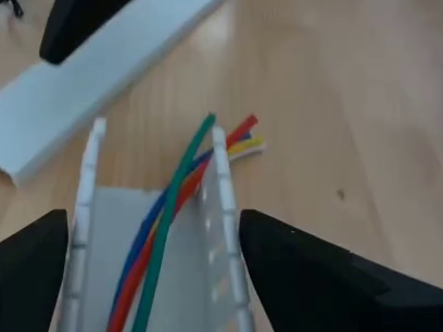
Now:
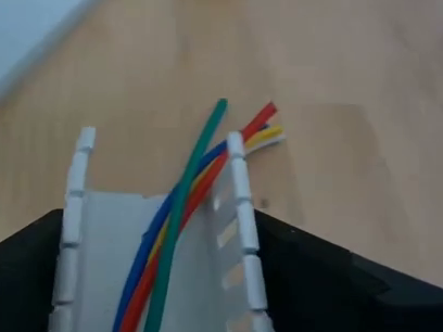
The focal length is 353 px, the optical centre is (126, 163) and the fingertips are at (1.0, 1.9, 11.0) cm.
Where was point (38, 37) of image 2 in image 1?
[149, 49]
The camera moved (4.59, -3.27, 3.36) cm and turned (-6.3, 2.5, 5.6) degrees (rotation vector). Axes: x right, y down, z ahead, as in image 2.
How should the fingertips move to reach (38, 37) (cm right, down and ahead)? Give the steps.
Match in image 1: (149, 49)
Lens distortion: small
Corrected for the turn = (149, 49) rotated by (6.3, -2.5, -5.6) degrees = (121, 4)
Shift in x = 121 - 38 = 83 px
Pixels from centre = 121 - 126 = -5 px
Depth = (focal length × move right - pixels from centre × move ahead) / shift = (353 × 4.59 - (-5) × 3.36) / 83 = (1620.27 - (-16.8)) / 83 = 1637.07 / 83 = 19.7 cm
Right of the camera = (x - centre x) × depth / focal length = (38 - 126) × 19.7 / 353 = -4.9 cm
Down from the camera = (y - centre y) × depth / focal length = (37 - 163) × 19.7 / 353 = -7.0 cm
From the fingertips = (right, down, depth) - fingertips = (-4.9, -7.0, 19.7) - (1.0, 1.9, 11.0) = (-5.9, -8.9, 8.7) cm
Would the fingertips close on that exact spot? no
